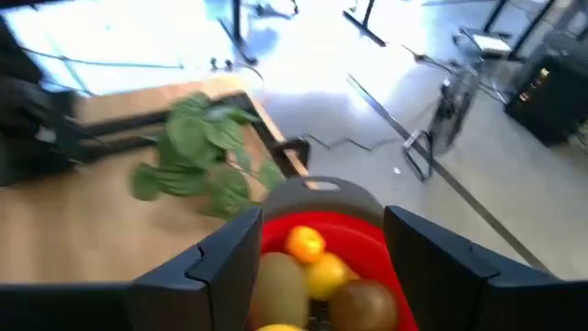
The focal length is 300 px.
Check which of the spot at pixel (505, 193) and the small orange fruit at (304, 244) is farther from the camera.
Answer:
the spot at pixel (505, 193)
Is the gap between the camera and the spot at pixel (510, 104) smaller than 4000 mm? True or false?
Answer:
true
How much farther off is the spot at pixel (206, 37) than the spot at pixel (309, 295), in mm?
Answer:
about 2270 mm
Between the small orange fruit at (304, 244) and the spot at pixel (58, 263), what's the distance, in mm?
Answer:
about 364 mm
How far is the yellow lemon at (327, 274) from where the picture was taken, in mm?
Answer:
about 248 mm
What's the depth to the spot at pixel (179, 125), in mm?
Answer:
about 401 mm
